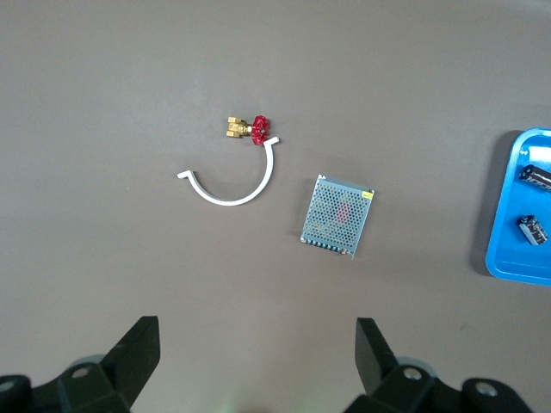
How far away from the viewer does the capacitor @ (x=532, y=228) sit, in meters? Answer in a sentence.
In camera coordinates, the capacitor @ (x=532, y=228) has a depth of 0.57 meters.
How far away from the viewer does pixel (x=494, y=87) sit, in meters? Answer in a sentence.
In camera coordinates, pixel (x=494, y=87) has a depth of 0.57 meters.
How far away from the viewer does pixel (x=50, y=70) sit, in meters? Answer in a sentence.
In camera coordinates, pixel (x=50, y=70) has a depth of 0.63 meters.
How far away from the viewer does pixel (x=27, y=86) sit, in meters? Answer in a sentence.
In camera coordinates, pixel (x=27, y=86) has a depth of 0.64 meters.
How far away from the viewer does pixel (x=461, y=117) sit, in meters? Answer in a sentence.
In camera coordinates, pixel (x=461, y=117) has a depth of 0.58 meters.
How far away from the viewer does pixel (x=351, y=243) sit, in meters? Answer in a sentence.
In camera coordinates, pixel (x=351, y=243) has a depth of 0.59 meters.
